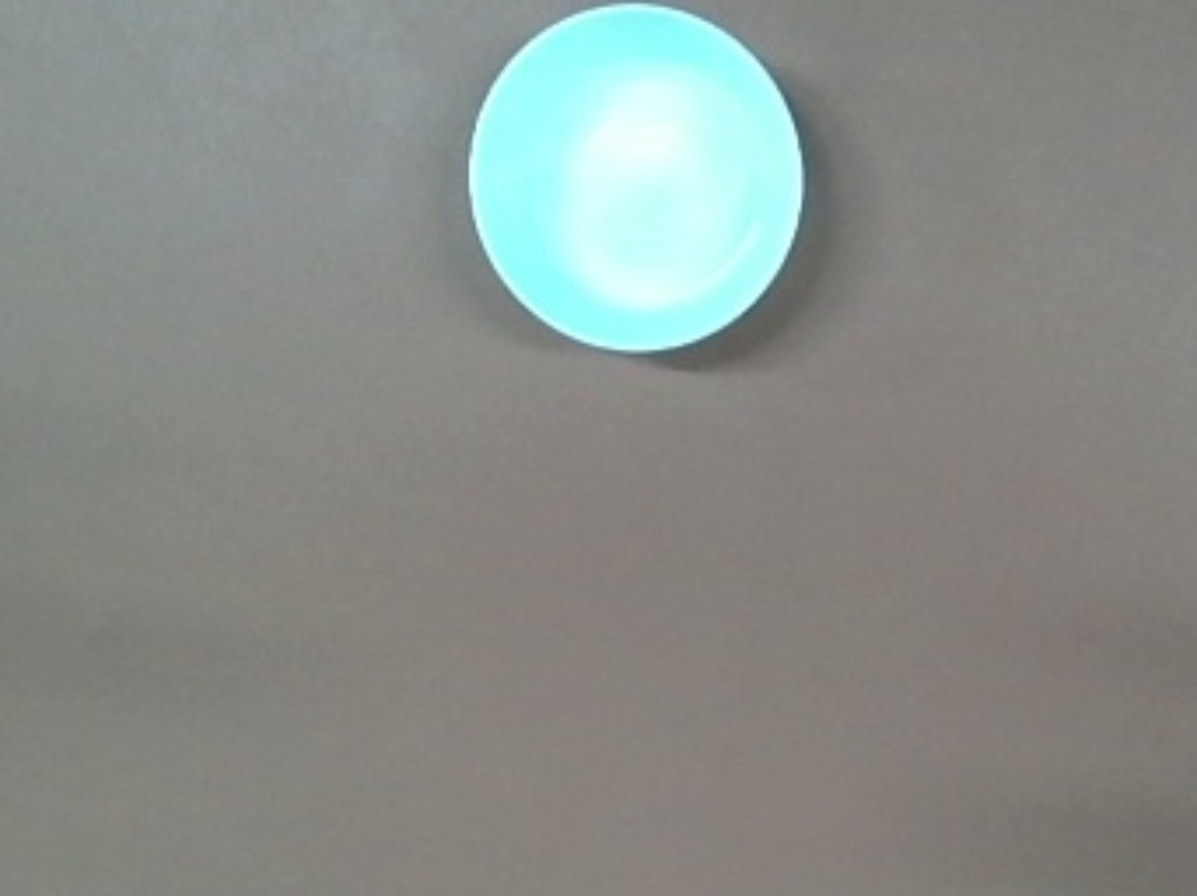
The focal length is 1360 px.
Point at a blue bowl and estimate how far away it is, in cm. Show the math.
Position in the image: (635, 159)
Opposite edges: (516, 57), (758, 300)
Apparent size = sqrt((758 - 516)^2 + (300 - 57)^2) = 343 px
Real size: about 12.2 cm
Distance = focal length * real size / apparent size = 1360 * 12.2 / 343 = 48.4 cm
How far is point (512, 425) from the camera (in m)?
0.546
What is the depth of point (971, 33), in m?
0.503
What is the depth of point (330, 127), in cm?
52.6
